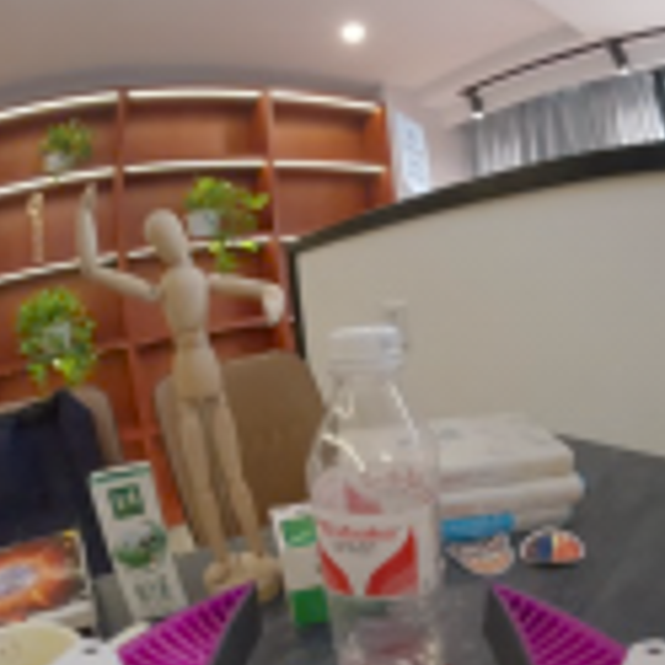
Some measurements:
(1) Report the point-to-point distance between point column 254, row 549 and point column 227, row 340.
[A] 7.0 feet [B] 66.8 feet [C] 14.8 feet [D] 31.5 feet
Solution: [A]
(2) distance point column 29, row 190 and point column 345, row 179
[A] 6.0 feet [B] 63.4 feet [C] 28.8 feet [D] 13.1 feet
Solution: [A]
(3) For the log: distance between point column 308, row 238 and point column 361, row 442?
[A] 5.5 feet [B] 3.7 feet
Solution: [B]
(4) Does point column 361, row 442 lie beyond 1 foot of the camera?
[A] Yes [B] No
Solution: [B]
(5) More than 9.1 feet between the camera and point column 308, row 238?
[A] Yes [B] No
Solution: [B]
